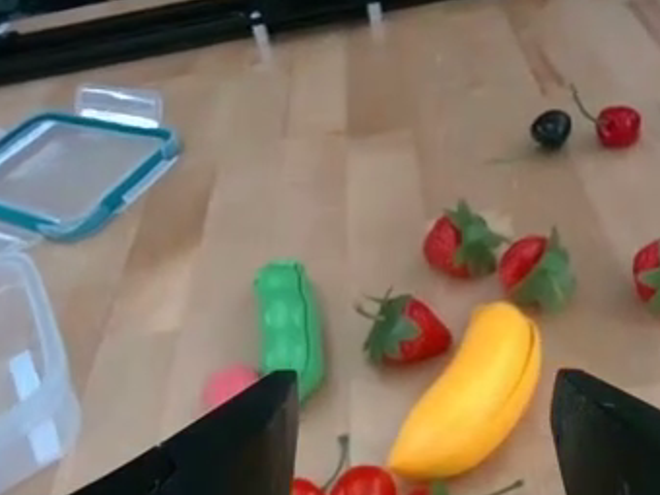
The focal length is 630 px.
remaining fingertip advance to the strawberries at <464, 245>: 20.6 centimetres
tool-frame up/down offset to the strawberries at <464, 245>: down by 2.9 centimetres
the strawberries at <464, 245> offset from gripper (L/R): right by 3.5 centimetres
